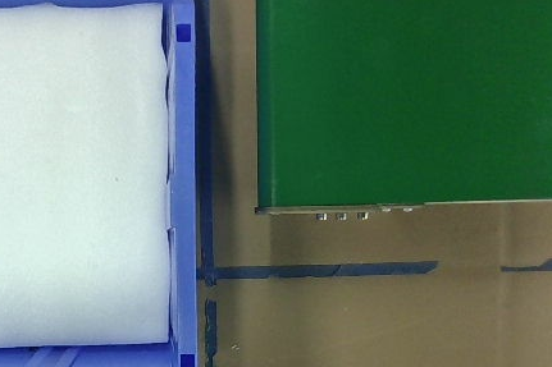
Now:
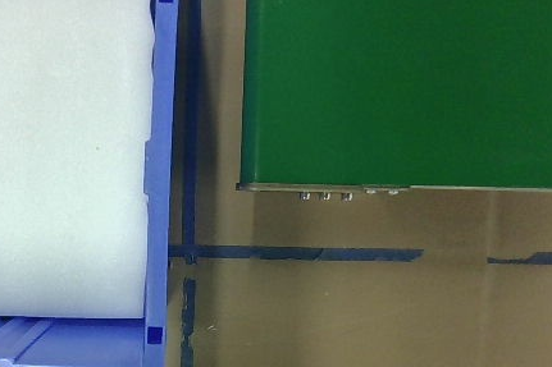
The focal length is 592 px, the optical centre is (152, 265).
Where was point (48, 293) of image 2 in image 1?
[74, 322]
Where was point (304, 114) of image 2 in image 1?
[318, 138]
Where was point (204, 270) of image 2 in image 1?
[224, 291]
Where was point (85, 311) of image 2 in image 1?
[111, 338]
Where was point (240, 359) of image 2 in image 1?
out of view
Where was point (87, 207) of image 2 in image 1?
[109, 237]
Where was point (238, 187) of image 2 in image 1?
[257, 211]
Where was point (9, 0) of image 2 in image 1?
[25, 40]
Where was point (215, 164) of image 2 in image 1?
[231, 187]
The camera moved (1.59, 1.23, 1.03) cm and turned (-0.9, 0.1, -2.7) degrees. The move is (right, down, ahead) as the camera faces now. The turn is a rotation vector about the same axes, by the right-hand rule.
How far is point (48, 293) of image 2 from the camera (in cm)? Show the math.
Match in image 1: (74, 322)
Lens distortion: small
With the camera's turn undone = (74, 322) rotated by (0.9, -0.1, 2.7) degrees = (71, 309)
Shift in x = 71 − 48 = 23 px
Pixels from centre = 71 − 152 = -81 px
Depth = (focal length × move right − pixels from centre × move ahead) ÷ shift = (592 × 1.59 − (-81) × 1.03) ÷ 23 = (941.28 − (-83.43)) ÷ 23 = 1024.71 ÷ 23 = 44.6 cm
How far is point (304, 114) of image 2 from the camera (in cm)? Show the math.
Match in image 1: (318, 138)
Lens distortion: small
With the camera's turn undone = (318, 138) rotated by (0.9, -0.1, 2.7) degrees = (323, 136)
Shift in y = 136 − 114 = 22 px
Pixels from centre = 136 − 265 = -129 px
Depth = (focal length × move down − pixels from centre × move ahead) ÷ shift = (592 × 1.23 − (-129) × 1.03) ÷ 22 = (728.16 − (-132.87)) ÷ 22 = 861.03 ÷ 22 = 39.1 cm
